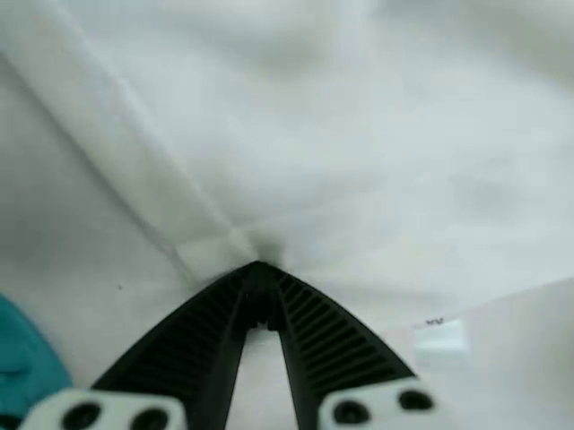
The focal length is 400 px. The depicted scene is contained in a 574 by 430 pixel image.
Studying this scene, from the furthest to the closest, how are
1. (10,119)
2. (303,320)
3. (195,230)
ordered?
(195,230), (303,320), (10,119)

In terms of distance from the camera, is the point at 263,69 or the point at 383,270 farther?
the point at 383,270

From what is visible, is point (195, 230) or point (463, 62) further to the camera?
point (195, 230)

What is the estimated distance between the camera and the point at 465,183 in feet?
0.38

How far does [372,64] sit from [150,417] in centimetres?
10.0

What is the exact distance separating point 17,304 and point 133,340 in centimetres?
3.5

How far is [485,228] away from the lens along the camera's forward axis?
121 millimetres

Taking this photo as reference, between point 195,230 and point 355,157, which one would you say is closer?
point 355,157

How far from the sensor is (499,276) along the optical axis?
0.12 m

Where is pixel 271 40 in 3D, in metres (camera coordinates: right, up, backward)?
(-0.004, 0.043, -0.099)

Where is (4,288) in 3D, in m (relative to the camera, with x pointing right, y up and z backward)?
(-0.083, -0.022, -0.119)

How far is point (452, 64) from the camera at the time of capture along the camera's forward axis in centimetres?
10.3

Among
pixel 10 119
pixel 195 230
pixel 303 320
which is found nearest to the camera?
pixel 10 119

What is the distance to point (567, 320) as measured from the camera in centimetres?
13.1

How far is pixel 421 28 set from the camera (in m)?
0.10

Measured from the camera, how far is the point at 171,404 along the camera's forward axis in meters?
0.09

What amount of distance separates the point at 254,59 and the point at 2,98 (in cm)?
6.2

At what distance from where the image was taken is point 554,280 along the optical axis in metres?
0.12

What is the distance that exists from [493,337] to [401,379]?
4.7cm

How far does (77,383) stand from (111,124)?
8.8cm

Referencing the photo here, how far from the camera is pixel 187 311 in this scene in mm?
127

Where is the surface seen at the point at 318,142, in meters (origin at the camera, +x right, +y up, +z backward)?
(0.009, 0.020, -0.112)

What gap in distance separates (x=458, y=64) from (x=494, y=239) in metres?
0.05
